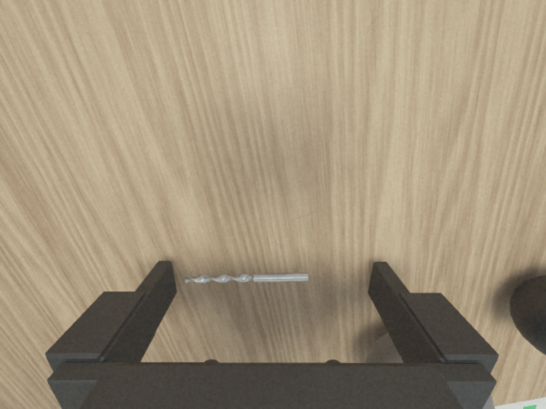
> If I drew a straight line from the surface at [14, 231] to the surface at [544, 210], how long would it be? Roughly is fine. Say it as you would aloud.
two hundred sixty-seven millimetres
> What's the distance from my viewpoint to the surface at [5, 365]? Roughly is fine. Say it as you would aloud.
one hundred fifty-eight millimetres
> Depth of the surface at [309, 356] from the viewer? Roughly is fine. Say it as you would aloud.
one hundred fifty-four millimetres
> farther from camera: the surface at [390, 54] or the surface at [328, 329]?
the surface at [328, 329]
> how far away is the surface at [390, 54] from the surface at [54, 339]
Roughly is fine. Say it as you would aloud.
two hundred forty-three millimetres
